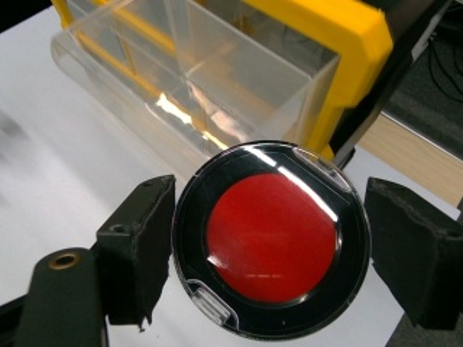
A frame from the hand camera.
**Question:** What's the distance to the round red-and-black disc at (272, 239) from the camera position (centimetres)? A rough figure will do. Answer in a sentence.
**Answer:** The distance from the camera to the round red-and-black disc at (272, 239) is 8 centimetres.

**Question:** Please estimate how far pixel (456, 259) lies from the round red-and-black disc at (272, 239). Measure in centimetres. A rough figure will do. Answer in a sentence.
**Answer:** Pixel (456, 259) and the round red-and-black disc at (272, 239) sit about 4 centimetres from each other.

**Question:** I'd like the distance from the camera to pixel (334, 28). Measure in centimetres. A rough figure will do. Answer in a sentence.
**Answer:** Pixel (334, 28) sits 15 centimetres from the camera.

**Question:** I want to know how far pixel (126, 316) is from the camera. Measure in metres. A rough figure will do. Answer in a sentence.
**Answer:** Pixel (126, 316) appears at a camera distance of 0.07 metres.

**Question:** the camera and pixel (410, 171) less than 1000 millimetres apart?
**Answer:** Yes

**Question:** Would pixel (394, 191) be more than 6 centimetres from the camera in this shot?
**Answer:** Yes

